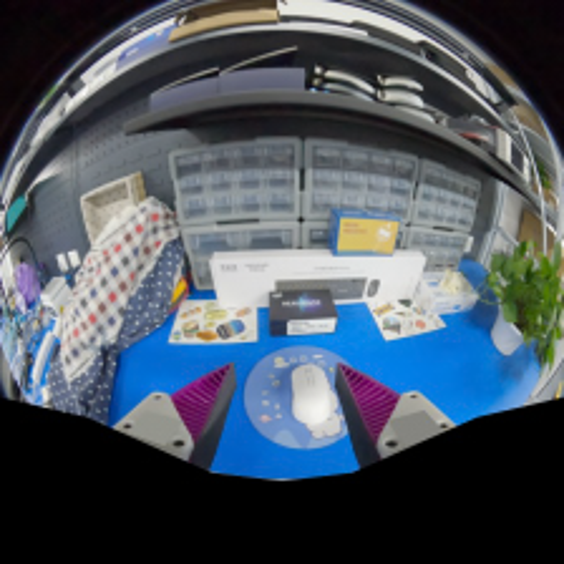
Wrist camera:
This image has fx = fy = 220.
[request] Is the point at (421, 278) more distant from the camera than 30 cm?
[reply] yes
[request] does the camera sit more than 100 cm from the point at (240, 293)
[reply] no
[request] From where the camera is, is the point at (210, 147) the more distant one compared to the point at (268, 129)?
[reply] no
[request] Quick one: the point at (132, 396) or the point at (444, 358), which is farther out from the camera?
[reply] point at (444, 358)
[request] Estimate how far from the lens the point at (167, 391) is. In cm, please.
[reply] 34.5
